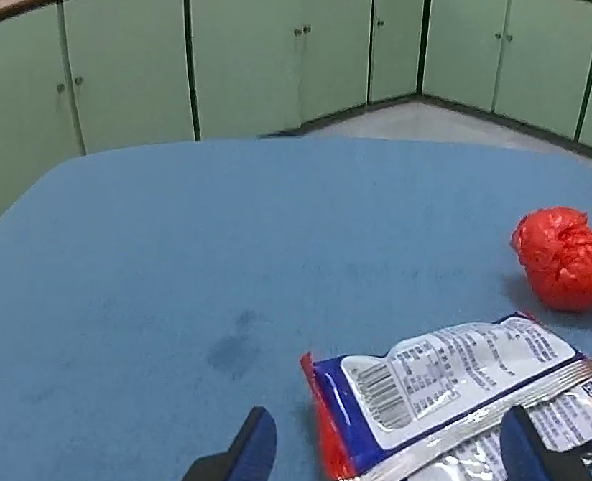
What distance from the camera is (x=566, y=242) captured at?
18.5 cm

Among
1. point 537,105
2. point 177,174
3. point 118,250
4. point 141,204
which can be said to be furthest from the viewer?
point 537,105

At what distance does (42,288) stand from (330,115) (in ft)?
6.230

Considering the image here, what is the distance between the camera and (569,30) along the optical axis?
157.1cm

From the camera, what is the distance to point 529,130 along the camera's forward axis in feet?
6.386

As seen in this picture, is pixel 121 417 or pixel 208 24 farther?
pixel 208 24

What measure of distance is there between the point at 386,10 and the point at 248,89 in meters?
0.858

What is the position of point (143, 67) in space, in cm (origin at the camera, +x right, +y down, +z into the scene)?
(-53.4, -58.7, 135.4)

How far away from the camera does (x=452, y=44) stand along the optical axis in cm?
208.5

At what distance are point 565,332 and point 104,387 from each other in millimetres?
220

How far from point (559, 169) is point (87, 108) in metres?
1.373

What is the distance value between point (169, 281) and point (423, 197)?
17.8 cm

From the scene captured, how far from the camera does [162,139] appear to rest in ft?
4.997

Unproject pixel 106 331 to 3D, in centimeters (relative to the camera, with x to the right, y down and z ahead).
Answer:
(-10.1, 4.3, 21.3)

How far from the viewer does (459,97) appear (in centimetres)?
219.2

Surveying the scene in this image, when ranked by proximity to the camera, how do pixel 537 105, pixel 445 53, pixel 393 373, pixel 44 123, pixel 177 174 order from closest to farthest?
1. pixel 393 373
2. pixel 177 174
3. pixel 44 123
4. pixel 537 105
5. pixel 445 53

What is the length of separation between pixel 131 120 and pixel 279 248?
135.3 centimetres

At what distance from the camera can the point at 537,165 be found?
1.127ft

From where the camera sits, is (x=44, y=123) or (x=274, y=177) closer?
(x=274, y=177)

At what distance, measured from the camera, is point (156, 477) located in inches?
5.60

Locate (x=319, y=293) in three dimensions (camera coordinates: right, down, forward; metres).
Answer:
(0.012, 0.026, 0.220)

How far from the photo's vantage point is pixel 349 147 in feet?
1.266

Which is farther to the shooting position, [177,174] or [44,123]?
[44,123]
